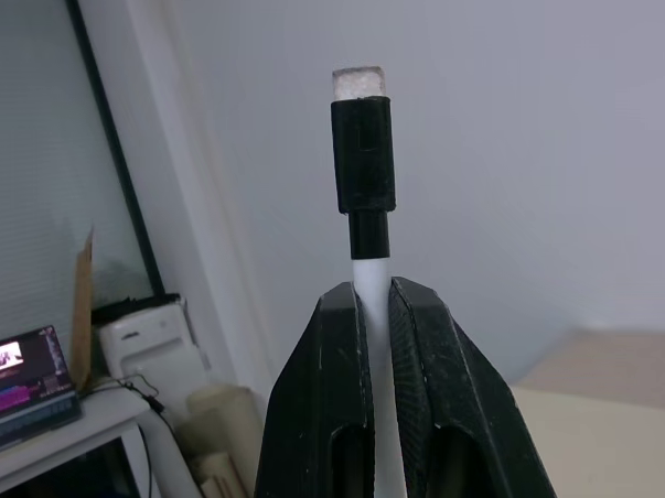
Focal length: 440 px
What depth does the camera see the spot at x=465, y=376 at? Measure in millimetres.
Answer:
66mm
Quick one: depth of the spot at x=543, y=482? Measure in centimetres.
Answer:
5.4cm
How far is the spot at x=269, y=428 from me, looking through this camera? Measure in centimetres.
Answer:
6.2cm
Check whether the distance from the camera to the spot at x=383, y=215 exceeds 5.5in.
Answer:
no
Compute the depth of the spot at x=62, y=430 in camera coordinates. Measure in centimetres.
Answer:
91.6cm
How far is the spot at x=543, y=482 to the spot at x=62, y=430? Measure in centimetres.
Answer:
111.5cm
